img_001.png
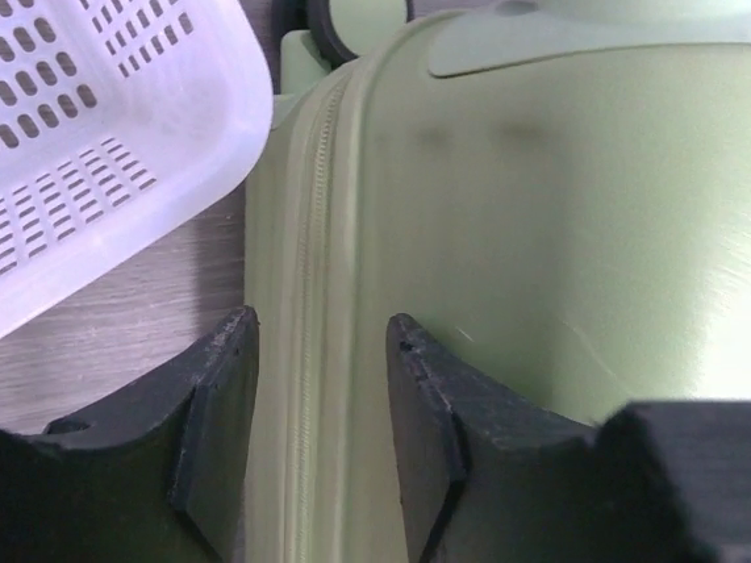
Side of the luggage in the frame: right.
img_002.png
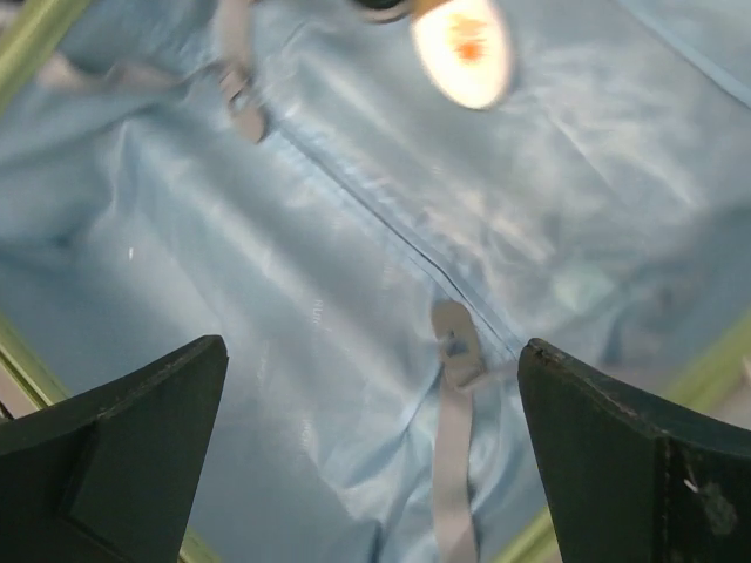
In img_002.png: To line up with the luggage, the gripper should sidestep left.
